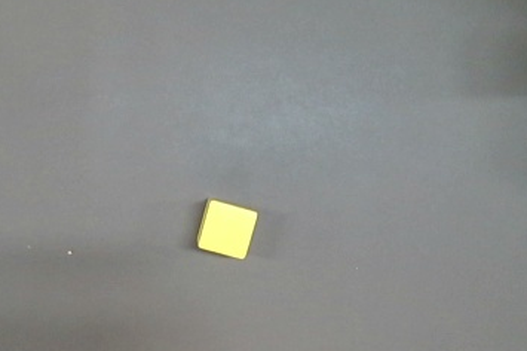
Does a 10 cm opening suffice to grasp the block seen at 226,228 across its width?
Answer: Yep.
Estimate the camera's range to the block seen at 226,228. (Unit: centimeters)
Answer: 59.1
